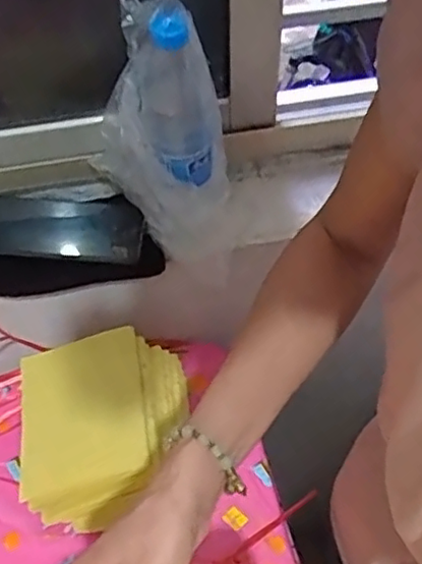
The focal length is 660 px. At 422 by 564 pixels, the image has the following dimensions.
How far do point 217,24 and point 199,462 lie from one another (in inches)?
16.40

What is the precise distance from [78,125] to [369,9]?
1.248 ft

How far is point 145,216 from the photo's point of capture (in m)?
0.667

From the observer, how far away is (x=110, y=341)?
0.638 meters

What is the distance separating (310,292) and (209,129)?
229 millimetres

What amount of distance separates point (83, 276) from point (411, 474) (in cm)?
41.1

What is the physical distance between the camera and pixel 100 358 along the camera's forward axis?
631mm

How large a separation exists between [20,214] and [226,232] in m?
0.216

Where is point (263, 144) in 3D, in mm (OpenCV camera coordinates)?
(57, -147, 711)

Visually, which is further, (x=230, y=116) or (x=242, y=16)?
(x=230, y=116)

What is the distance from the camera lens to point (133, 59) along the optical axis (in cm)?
56.8

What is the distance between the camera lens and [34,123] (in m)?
0.663

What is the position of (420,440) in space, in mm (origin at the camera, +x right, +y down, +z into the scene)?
(103, 78, 318)

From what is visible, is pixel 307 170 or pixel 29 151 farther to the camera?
pixel 307 170

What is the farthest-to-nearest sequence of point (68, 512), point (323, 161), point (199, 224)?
point (323, 161), point (199, 224), point (68, 512)

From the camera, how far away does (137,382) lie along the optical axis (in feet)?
2.014

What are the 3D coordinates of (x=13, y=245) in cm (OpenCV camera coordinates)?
(-20.5, -3.7, 69.3)

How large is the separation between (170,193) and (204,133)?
6.9 centimetres

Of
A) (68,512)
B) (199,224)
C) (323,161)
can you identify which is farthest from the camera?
(323,161)

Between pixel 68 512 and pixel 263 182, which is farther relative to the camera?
pixel 263 182

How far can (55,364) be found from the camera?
2.055ft

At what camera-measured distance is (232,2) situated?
1.968 feet

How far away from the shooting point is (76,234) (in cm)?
71.5
